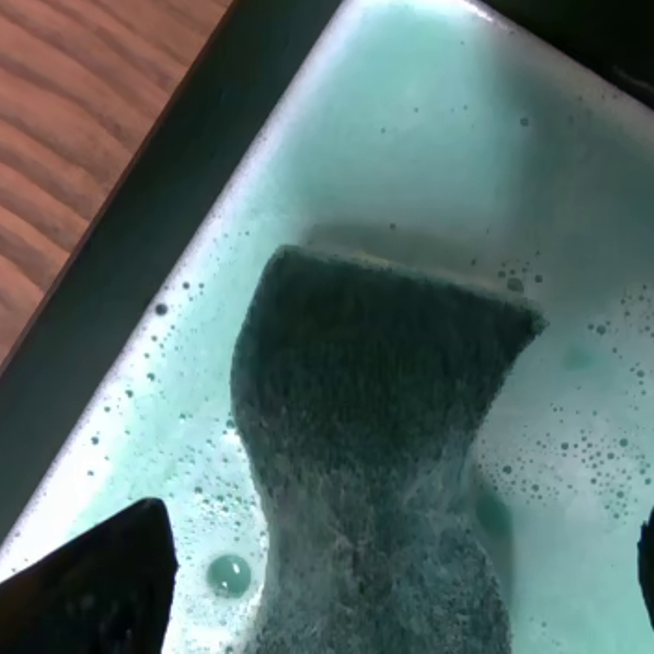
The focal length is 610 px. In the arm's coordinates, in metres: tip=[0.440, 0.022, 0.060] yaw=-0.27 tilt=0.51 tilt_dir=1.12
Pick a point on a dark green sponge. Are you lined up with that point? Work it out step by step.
Dark green sponge: pixel (365, 448)
Spot straight below the gripper: (389, 492)
Error right in the image ≈ -0.006 m
Error up in the image ≈ 0.009 m
Image right, in the arm's axes = (cos(yaw), sin(yaw)) = (cos(-0.27), sin(-0.27)) = (0.964, -0.267)
Image up, in the arm's axes = (-sin(yaw), cos(yaw)) = (0.267, 0.964)
Move = error right × image right + error up × image up = -0.006 × (0.964, -0.267) + 0.009 × (0.267, 0.964) = (-0.003, 0.010) m
Goal = tip + move = (0.440, 0.022) + (-0.003, 0.010) = (0.437, 0.032) m
Length of the move = √((-0.003)² + 0.010²) = 0.010 m
Lined up (within 0.02 m)? 0.010 < 0.02, so yes
